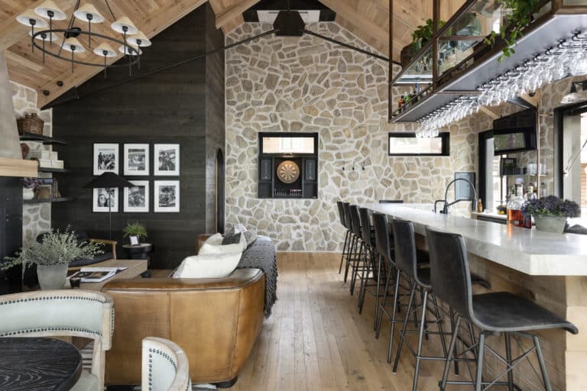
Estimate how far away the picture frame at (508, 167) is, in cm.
697.7
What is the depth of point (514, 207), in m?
3.211
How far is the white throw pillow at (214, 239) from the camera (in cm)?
463.3
